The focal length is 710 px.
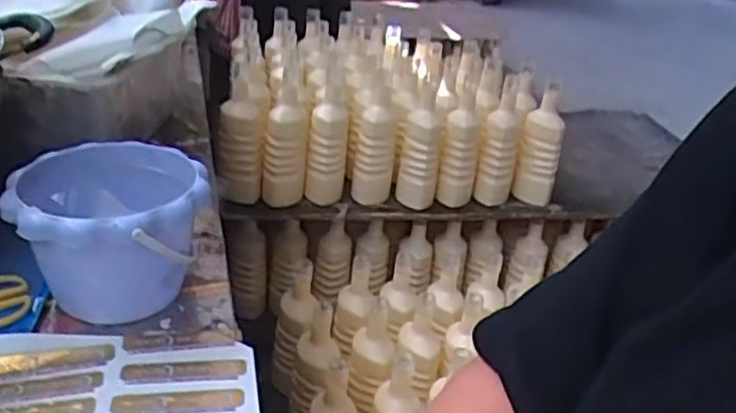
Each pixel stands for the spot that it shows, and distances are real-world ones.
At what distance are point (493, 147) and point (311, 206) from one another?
0.37 m

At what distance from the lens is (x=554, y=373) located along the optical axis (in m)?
0.30

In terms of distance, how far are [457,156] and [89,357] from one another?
0.97m

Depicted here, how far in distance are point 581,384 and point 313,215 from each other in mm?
1093

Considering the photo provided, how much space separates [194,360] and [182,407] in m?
0.05

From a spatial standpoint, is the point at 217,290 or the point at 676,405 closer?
the point at 676,405

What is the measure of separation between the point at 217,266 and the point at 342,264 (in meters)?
0.83

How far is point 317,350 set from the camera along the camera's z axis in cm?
111.8

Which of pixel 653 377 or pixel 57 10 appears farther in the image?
pixel 57 10

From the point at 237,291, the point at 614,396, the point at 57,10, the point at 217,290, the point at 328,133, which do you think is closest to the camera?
the point at 614,396

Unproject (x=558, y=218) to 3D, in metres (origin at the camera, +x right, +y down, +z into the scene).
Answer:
(0.399, 0.026, 1.493)

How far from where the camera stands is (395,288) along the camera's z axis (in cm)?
128.7

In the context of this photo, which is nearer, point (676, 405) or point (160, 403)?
point (676, 405)

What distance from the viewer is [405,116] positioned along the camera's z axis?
1438 millimetres

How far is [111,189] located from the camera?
2.064 ft

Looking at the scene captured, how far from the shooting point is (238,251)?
4.600ft

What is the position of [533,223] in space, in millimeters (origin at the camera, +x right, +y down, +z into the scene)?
(351, 36, 1508)

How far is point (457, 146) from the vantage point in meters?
1.40

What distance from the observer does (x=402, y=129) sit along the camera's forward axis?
143.8 centimetres

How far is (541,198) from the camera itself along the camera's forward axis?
4.866 ft

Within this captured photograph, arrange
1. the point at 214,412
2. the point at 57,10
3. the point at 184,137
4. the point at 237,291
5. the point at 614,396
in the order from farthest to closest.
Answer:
the point at 237,291, the point at 184,137, the point at 57,10, the point at 214,412, the point at 614,396

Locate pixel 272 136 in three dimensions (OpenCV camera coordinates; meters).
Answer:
(-0.171, -0.125, 1.275)

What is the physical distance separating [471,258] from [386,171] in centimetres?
31.4
